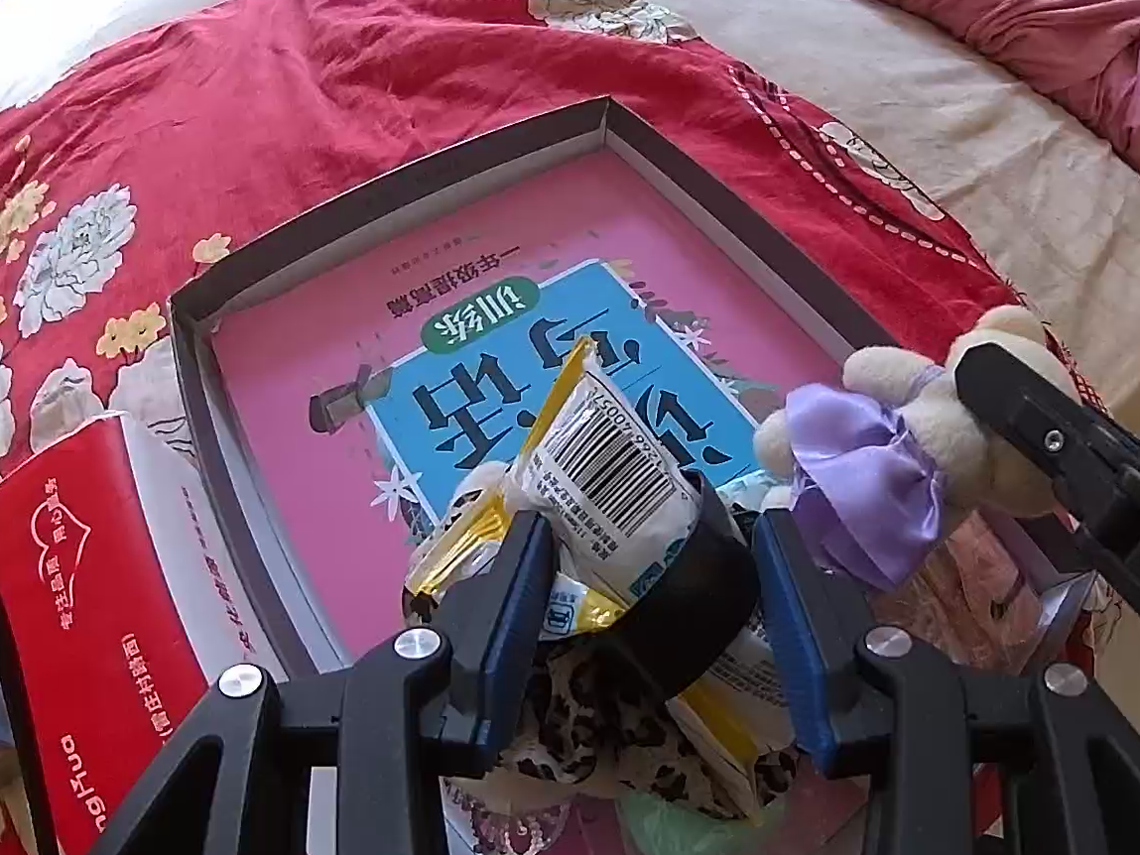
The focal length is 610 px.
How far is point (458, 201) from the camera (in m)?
0.257
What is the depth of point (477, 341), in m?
0.225
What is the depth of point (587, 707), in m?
0.109
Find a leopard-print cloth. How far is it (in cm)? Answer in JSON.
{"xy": [624, 737], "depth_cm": 11.1}
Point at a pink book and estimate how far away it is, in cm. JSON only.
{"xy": [461, 309], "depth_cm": 23.2}
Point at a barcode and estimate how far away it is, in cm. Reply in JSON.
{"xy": [608, 473], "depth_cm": 10.9}
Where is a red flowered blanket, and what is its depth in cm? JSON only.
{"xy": [283, 73], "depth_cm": 31.4}
